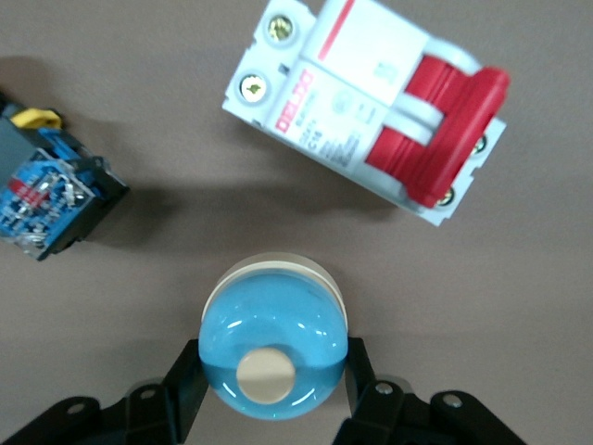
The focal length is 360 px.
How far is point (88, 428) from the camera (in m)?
0.101
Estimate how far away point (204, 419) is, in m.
0.168
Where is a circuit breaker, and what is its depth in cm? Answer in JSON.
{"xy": [375, 97], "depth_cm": 8.0}
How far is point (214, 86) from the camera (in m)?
0.140
